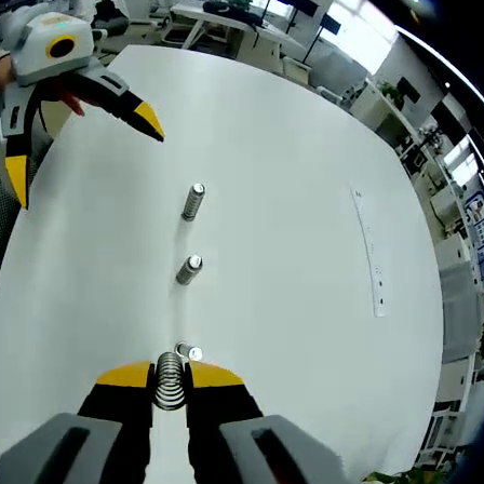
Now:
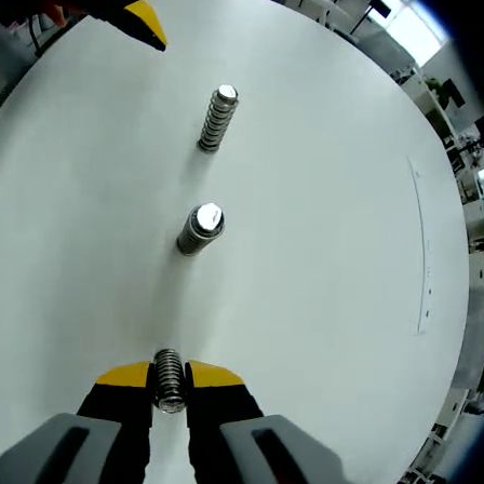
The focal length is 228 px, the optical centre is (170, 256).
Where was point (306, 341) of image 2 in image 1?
[268, 332]
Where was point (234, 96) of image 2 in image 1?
[203, 190]
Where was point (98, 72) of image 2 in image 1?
[107, 160]
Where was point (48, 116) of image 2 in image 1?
[76, 195]
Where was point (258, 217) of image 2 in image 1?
[223, 258]
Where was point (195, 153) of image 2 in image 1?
[180, 222]
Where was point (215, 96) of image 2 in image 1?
[191, 191]
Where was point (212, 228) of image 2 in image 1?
[196, 266]
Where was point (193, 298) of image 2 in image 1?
[190, 311]
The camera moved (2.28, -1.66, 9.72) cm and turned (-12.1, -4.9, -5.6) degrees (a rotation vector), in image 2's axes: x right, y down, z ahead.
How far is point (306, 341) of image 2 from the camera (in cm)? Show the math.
Same point in image 1: (268, 332)
Lens distortion: too large to triangulate
Depth ~ 14.7 cm
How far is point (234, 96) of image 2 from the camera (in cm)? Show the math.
Same point in image 1: (203, 190)
Lens distortion: too large to triangulate
Depth ~ 10.1 cm
